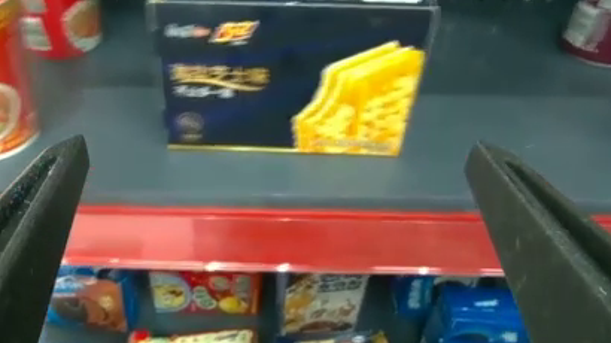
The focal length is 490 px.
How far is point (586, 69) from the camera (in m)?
0.393
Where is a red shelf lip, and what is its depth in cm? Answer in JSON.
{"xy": [127, 236], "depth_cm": 27.5}
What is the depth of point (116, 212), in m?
0.271
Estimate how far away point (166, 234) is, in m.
0.273
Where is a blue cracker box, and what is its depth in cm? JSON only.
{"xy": [292, 58], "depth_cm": 26.4}
